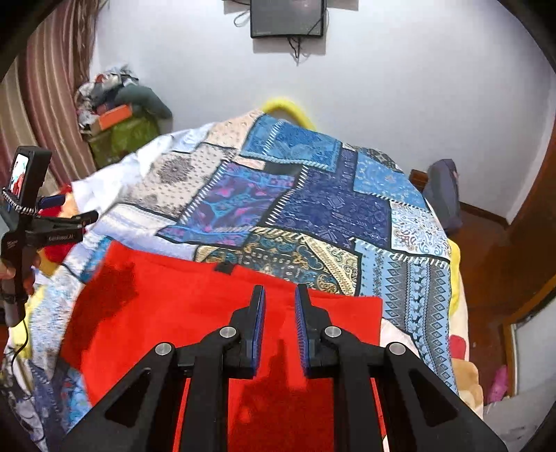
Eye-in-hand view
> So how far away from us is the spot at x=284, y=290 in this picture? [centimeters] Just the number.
24.9
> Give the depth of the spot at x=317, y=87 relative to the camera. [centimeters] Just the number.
102.0
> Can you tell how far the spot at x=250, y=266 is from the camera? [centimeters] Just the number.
27.6
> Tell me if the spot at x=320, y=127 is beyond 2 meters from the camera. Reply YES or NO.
NO.
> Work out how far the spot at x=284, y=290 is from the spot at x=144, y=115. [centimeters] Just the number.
166.9
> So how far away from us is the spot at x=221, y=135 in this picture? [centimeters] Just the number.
56.2
